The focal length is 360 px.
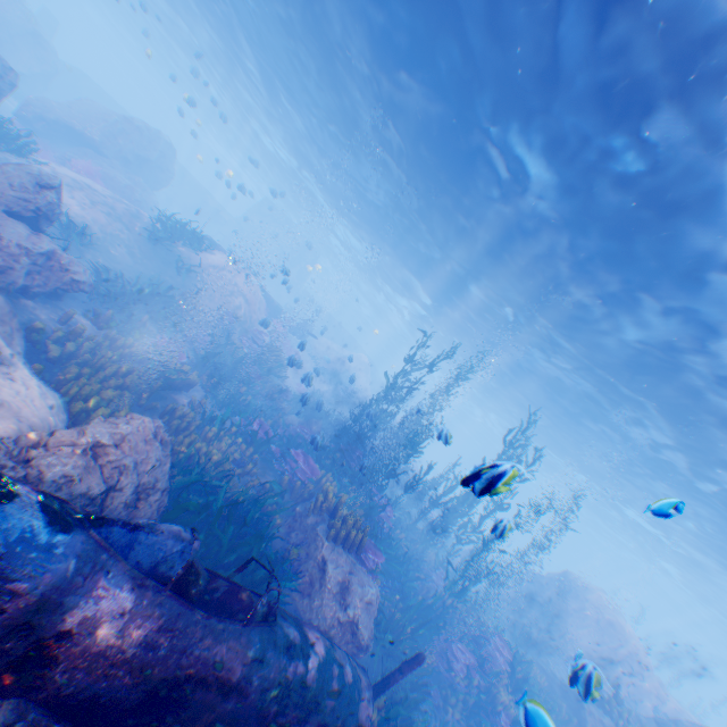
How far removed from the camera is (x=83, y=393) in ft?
20.1

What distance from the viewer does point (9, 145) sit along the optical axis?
45.1ft

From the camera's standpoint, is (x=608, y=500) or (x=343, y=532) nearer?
(x=343, y=532)

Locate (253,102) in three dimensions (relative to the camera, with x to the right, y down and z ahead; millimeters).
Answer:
(-8472, -20148, 28094)

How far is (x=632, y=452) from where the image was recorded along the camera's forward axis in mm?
21953

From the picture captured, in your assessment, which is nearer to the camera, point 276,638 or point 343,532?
point 276,638

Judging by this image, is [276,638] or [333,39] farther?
[333,39]

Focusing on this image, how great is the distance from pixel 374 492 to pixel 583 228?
11.4 meters

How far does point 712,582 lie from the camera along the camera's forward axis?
92.8 ft

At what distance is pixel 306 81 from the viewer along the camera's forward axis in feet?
62.3

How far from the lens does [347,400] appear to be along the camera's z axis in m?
32.0

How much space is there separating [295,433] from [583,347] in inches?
549

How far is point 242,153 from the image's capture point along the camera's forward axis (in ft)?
153

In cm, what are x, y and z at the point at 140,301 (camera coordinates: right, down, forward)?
(-765, -212, 1245)

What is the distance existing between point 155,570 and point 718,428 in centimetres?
1902

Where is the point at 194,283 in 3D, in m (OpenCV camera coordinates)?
(-7.50, -3.56, 16.17)

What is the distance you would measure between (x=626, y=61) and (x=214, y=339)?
14707 millimetres

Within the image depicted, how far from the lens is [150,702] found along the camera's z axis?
9.98 ft

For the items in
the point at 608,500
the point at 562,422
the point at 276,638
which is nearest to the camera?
the point at 276,638

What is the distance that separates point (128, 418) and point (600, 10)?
1147 centimetres

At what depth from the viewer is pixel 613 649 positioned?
19.4 meters

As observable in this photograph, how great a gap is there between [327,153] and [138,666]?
88.0 feet

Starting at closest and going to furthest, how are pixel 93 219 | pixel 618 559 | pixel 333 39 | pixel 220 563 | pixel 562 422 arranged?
pixel 220 563 < pixel 93 219 < pixel 333 39 < pixel 562 422 < pixel 618 559
